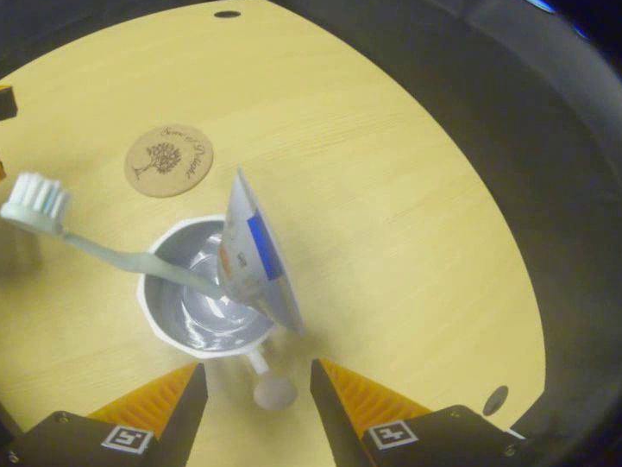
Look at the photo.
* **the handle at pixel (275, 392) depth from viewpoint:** 11.2 cm
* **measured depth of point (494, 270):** 28.5 cm
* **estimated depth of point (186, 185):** 24.1 cm
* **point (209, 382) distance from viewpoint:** 18.8 cm
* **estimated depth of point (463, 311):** 25.7 cm
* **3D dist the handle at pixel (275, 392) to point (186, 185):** 21.8 cm
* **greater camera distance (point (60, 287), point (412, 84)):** Point (412, 84)
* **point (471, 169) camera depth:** 33.0 cm
